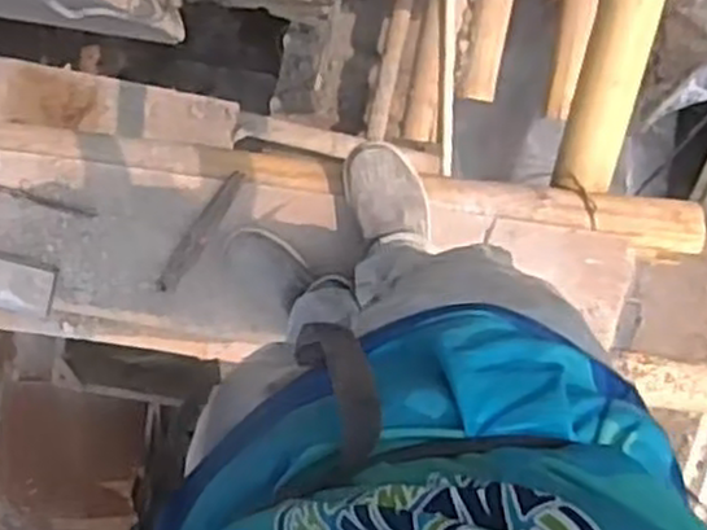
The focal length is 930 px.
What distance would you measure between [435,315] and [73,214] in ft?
3.173

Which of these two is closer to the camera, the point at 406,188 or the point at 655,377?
the point at 406,188

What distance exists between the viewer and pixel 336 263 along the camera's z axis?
1401 mm

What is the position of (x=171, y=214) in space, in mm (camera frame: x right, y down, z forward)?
(-276, -77, 1394)

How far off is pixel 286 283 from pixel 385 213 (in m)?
0.188

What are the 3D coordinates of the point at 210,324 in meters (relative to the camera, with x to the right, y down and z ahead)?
(-0.224, 0.094, 1.444)

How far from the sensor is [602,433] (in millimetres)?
475

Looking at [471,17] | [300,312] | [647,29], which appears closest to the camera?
[300,312]

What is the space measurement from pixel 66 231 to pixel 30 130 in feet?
0.574

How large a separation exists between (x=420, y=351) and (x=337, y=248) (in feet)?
2.844

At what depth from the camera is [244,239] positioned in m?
1.405

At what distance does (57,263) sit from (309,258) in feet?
1.306

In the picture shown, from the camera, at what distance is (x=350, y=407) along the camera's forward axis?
1.570ft

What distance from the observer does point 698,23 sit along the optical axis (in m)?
2.737

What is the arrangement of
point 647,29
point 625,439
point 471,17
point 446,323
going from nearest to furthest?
1. point 625,439
2. point 446,323
3. point 647,29
4. point 471,17

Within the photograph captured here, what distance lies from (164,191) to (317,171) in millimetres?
233

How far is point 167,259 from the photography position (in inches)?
55.66

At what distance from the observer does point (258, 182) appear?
1389 millimetres

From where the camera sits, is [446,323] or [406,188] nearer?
[446,323]

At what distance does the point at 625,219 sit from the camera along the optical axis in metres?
1.442

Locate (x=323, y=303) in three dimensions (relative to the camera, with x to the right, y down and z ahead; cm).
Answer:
(-4.3, 5.5, 132.2)

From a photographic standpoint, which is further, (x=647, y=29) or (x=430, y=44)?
(x=430, y=44)

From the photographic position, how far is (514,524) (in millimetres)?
357
